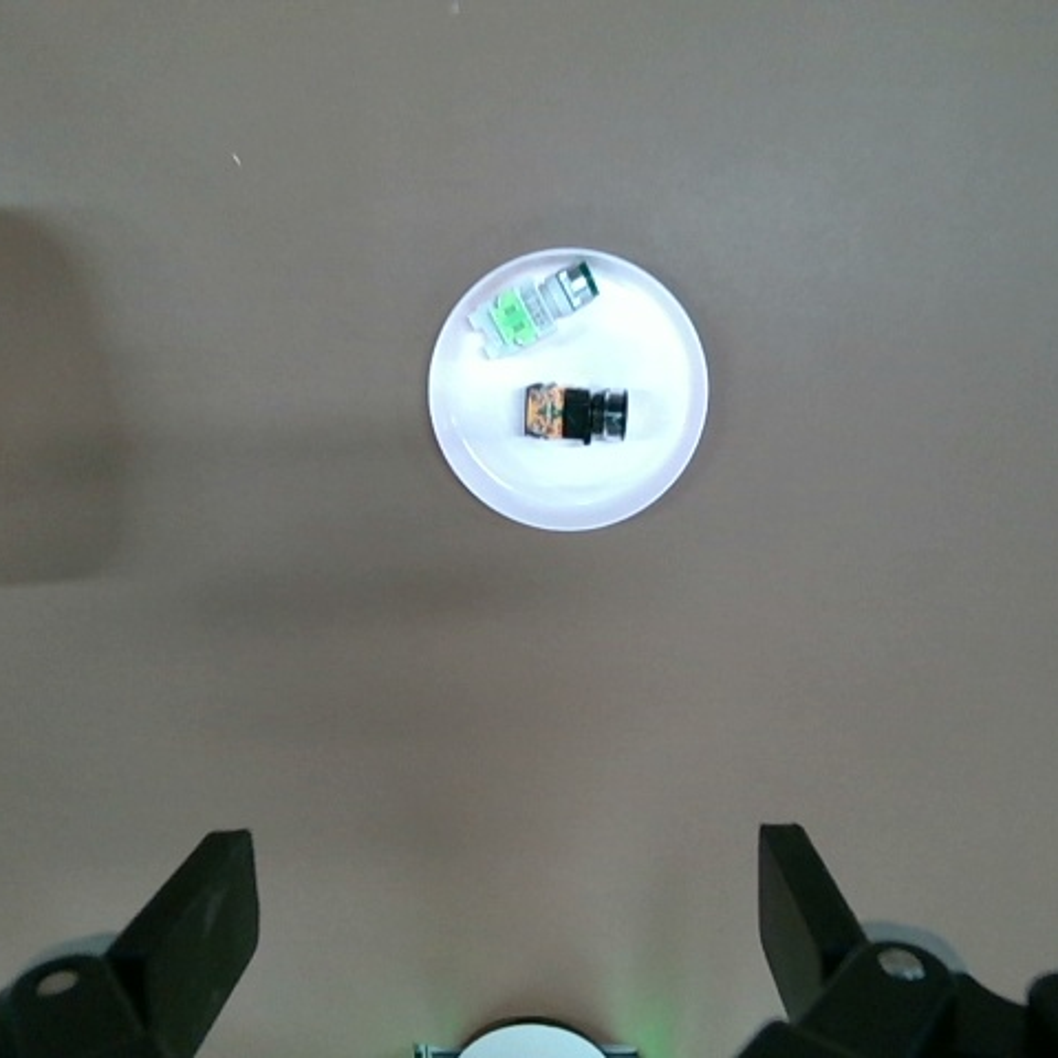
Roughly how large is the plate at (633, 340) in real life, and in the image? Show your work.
Real span ≈ 18.4 cm
Opposite edges: (567, 250), (567, 530)
Span in pixels = 530 - 250 = 280 px
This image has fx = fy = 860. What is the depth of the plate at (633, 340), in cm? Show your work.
Depth = focal length * real span / span in pixels = 860 * 18.4 / 280 = 56.5 cm
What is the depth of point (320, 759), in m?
0.65
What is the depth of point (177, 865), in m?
0.67
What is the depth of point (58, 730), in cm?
64.6
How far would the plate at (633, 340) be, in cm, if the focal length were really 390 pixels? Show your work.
Depth = focal length * real span / span in pixels = 390 * 18.4 / 280 = 25.6 cm
